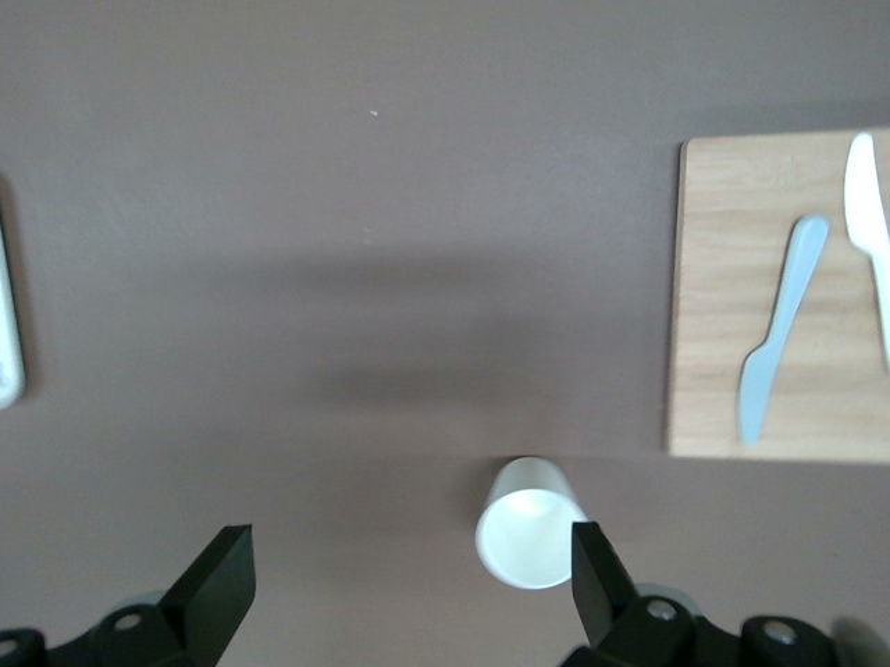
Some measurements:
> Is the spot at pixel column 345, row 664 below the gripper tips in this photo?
yes
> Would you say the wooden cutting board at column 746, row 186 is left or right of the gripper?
right
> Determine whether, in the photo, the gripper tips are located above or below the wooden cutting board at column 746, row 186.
below
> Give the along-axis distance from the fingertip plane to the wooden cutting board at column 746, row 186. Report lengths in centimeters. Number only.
23.1
